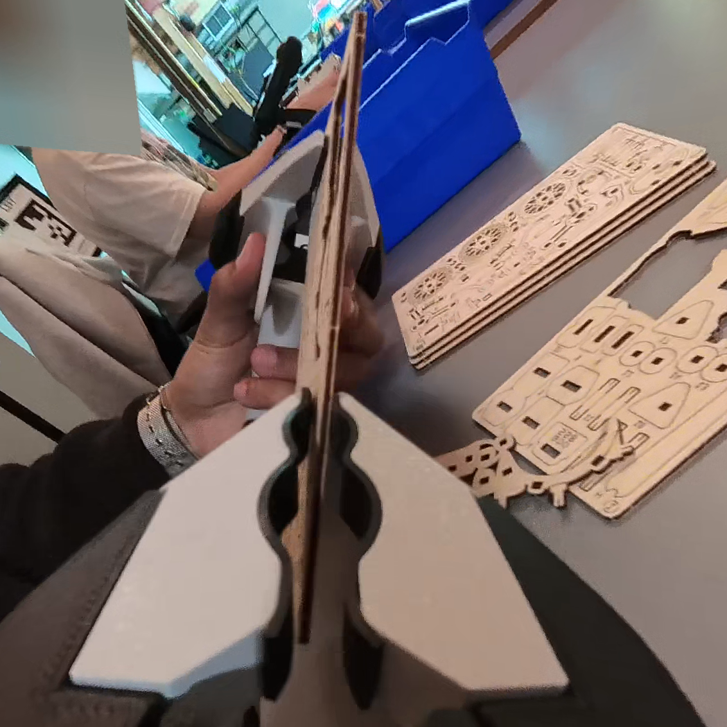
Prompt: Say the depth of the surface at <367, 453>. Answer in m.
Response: 0.11 metres

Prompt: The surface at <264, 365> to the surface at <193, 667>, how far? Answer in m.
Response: 0.20 metres

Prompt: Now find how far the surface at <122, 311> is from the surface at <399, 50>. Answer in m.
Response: 0.78 metres

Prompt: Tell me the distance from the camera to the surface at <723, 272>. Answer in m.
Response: 0.22 metres

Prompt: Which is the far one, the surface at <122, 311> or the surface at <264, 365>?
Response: the surface at <122, 311>

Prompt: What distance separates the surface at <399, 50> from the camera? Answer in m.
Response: 0.60 metres

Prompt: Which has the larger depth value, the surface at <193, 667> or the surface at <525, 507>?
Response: the surface at <525, 507>

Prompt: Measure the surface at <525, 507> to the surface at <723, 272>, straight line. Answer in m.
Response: 0.12 metres

